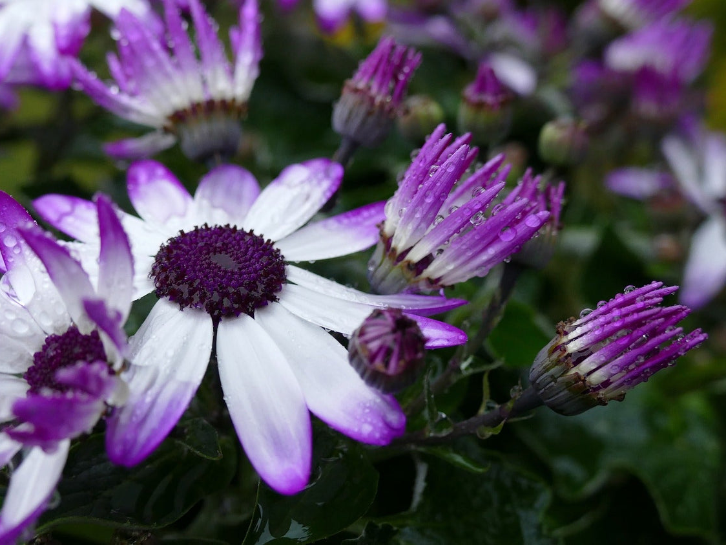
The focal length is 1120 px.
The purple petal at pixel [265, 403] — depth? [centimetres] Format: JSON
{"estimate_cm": 11.4}

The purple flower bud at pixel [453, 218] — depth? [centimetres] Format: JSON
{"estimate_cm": 11.9}

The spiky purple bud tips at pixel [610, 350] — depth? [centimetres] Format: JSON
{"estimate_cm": 11.5}

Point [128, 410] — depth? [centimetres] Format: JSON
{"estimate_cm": 10.8}

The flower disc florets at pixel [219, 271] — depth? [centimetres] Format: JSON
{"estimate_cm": 12.5}

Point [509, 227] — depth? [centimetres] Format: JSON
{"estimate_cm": 12.2}

